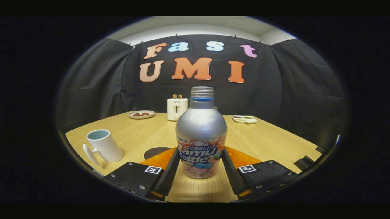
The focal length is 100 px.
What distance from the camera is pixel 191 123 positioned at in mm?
107

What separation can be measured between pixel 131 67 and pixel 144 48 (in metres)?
0.338

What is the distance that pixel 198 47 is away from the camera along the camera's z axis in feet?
2.615

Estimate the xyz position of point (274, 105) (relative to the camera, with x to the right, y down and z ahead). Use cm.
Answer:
(79.5, -6.4, 78.6)

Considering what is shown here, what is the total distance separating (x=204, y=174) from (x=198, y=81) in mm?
834

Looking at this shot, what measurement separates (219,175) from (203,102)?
0.180 m

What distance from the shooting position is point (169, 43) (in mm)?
818

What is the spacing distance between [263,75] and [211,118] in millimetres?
1020

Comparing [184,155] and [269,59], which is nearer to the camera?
[184,155]

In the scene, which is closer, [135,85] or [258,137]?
[258,137]

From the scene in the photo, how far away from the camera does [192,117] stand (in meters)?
0.110

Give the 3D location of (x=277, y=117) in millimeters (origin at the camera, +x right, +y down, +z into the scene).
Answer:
(853, 69, 794)

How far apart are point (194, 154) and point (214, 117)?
5.9 centimetres

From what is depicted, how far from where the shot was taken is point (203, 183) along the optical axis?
0.450 ft

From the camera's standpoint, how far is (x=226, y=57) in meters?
0.788

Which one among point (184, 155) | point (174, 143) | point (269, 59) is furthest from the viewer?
point (269, 59)

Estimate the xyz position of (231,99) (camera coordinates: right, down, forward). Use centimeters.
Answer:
(30.3, -12.4, 83.7)

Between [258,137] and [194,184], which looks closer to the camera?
[194,184]

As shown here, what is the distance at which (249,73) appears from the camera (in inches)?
30.91

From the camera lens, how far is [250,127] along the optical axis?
1.634 ft

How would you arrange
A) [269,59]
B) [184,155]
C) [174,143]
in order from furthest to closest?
[269,59] > [174,143] > [184,155]

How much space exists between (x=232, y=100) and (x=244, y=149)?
63.9cm

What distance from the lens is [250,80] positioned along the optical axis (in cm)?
79.2
